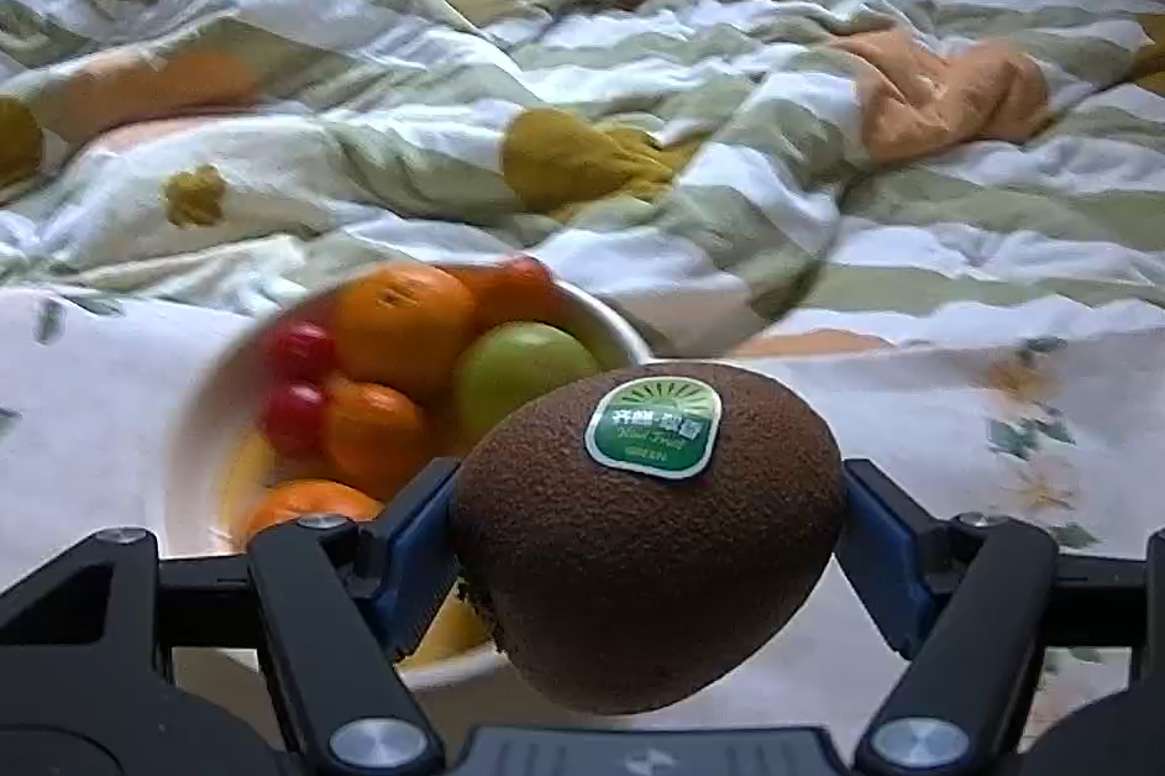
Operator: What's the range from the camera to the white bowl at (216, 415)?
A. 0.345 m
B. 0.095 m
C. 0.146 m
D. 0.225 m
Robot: A
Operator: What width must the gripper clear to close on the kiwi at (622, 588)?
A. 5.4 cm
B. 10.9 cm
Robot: A
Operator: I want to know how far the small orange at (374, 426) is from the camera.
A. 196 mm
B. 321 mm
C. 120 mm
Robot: B
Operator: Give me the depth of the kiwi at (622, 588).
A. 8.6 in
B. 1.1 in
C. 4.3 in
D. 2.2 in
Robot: C
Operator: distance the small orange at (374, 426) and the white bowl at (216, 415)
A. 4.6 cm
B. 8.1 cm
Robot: B
